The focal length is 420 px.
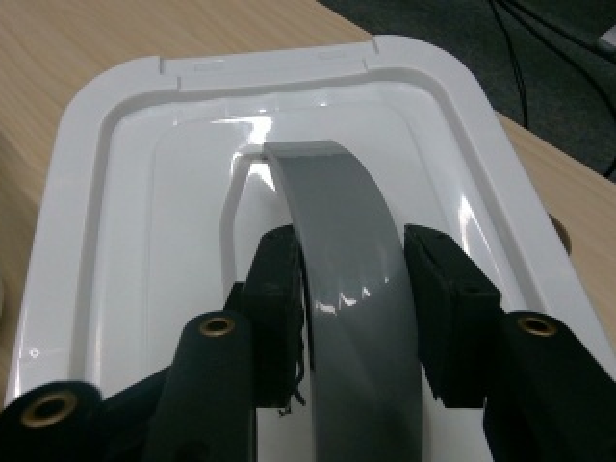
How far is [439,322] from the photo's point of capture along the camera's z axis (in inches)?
2.99

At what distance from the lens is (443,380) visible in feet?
0.249

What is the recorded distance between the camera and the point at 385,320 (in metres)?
0.084

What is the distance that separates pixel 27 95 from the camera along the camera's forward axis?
345 mm

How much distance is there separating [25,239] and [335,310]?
0.911ft

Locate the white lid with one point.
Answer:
[131, 193]

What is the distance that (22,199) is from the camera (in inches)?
11.69

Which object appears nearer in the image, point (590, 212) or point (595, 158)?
point (590, 212)

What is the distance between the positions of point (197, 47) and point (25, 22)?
16.4 centimetres

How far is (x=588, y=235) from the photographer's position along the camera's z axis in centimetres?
29.0

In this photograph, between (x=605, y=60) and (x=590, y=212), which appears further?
(x=605, y=60)

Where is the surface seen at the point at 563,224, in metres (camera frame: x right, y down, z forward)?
(0.183, -0.005, 0.295)

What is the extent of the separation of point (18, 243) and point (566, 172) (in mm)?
398

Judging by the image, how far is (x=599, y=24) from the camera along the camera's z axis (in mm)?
1372

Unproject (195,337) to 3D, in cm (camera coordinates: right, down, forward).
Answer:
(-1.8, 1.7, 6.6)

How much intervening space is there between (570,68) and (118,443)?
1.579m

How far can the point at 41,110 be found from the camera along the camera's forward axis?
1.104ft

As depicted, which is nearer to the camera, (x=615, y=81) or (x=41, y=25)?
(x=41, y=25)
